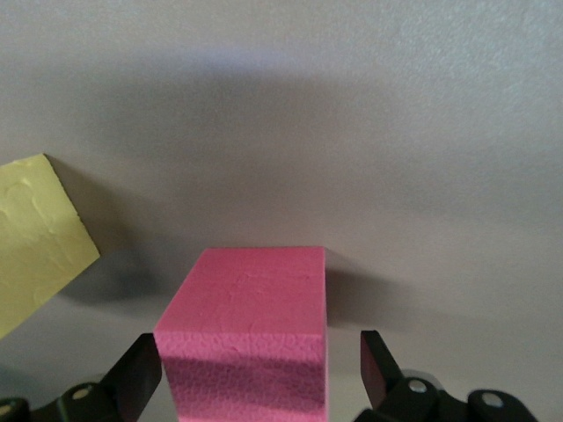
Could you figure out which of the surface at (275, 19) and the surface at (459, 274) is farther away?
Answer: That's the surface at (459, 274).
How far away from the viewer does the surface at (302, 69) sit?
Answer: It's about 13.1 cm away.
Work out which of the surface at (391, 405) and the surface at (225, 49) is closer to the camera.
Answer: That would be the surface at (391, 405).
